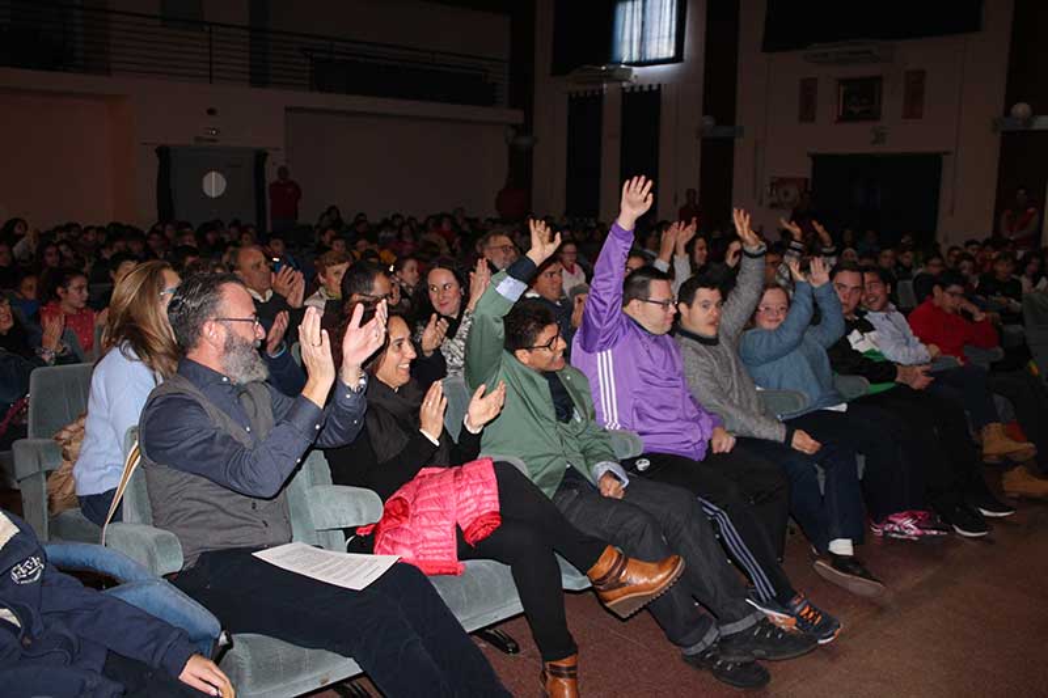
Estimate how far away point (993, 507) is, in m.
4.930
